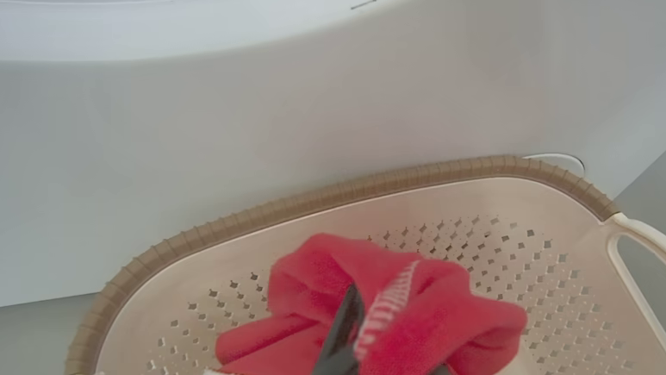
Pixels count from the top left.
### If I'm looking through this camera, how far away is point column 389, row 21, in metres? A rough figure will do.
0.19 metres

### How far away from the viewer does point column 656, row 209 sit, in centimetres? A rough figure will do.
39 centimetres

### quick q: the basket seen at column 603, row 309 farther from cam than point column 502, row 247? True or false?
false

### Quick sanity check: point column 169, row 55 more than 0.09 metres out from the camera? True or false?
true

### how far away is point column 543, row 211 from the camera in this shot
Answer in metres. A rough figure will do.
0.26 metres

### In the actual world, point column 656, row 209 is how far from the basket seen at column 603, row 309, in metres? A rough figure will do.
0.23 metres

